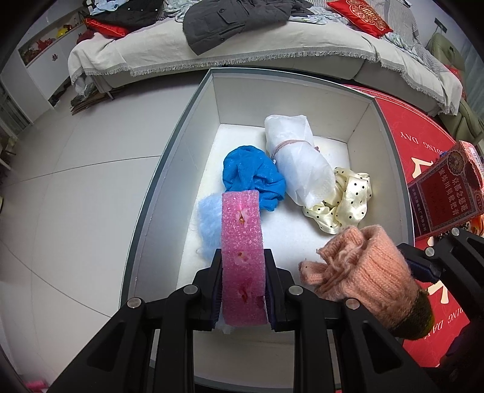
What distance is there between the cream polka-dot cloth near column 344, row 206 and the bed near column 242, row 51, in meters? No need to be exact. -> 0.95m
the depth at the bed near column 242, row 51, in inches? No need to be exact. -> Its depth is about 27in.
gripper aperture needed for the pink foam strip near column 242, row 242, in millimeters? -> 20mm or so.
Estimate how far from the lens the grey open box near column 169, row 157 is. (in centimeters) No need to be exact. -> The camera is 13cm from the grey open box near column 169, row 157.
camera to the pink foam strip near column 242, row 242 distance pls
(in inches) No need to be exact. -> Roughly 3in from the viewpoint.
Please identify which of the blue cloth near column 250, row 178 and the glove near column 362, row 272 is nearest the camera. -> That's the glove.
